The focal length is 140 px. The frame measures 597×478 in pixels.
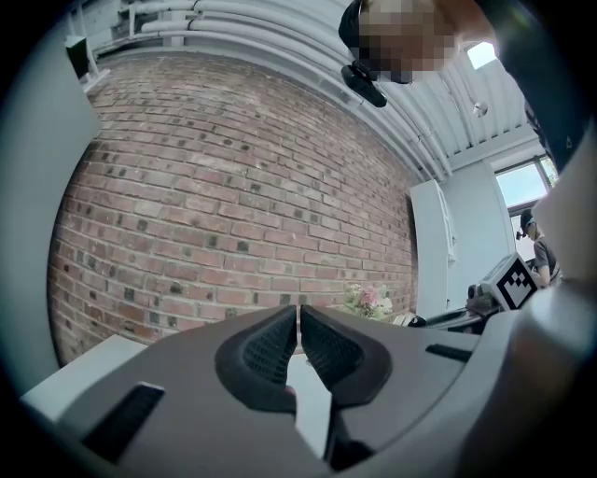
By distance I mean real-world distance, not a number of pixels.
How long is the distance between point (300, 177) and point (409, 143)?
5.847ft

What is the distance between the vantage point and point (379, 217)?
0.921 metres

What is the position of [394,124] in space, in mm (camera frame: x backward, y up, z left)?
(-1143, 1256, -1068)

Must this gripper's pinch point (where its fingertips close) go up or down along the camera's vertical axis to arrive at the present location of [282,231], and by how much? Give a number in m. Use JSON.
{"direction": "up", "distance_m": 0.078}

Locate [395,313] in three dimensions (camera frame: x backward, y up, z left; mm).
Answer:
(-879, -584, -749)

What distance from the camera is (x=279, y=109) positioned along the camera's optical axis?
68.4 centimetres

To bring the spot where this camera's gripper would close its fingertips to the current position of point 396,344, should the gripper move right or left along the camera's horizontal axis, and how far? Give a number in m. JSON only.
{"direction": "right", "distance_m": 0.034}

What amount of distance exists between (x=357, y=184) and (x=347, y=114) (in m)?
0.854

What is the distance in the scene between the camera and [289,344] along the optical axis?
87mm

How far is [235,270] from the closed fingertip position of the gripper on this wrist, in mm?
426

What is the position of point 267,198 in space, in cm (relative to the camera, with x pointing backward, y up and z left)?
(-56.3, 16.0, 12.8)

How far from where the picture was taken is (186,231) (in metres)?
0.408

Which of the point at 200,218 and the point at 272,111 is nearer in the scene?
the point at 200,218

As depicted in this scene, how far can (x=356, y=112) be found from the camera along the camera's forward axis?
112.6 centimetres

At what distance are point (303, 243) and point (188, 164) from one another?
572 millimetres

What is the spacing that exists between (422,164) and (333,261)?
2.216 meters

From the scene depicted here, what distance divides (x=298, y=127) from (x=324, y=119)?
0.319 meters

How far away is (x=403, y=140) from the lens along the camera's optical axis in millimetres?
1286

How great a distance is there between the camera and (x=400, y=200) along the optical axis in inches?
45.91

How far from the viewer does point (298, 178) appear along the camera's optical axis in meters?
0.653

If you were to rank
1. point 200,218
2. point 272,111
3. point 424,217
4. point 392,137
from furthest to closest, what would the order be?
point 392,137, point 424,217, point 272,111, point 200,218

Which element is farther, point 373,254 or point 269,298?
point 373,254

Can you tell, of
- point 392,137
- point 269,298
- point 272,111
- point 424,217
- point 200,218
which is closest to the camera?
point 200,218

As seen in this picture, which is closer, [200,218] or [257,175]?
[200,218]

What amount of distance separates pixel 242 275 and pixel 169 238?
288mm

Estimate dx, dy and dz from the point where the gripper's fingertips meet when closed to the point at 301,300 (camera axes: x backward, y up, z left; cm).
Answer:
(-44.9, -21.0, -0.7)

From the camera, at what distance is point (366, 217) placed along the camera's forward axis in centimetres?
84.3
